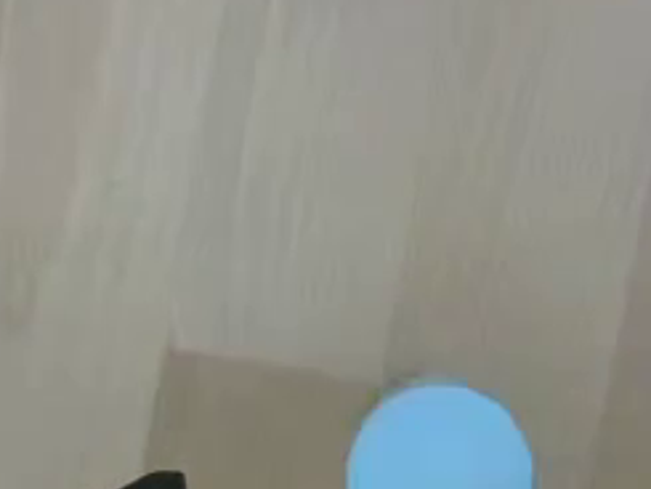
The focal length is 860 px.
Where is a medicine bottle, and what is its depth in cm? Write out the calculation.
Position in the image: (439, 469)
Edge pixels: (346, 475), (535, 475)
Size in the image = 535 - 346 = 189 px
Physical size ~ 2.6 cm
Depth = focal length * physical size / size in the image = 860 * 2.6 / 189 = 11.8 cm
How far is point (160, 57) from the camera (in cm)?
18.1
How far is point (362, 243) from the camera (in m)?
0.181
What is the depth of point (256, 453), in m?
0.184
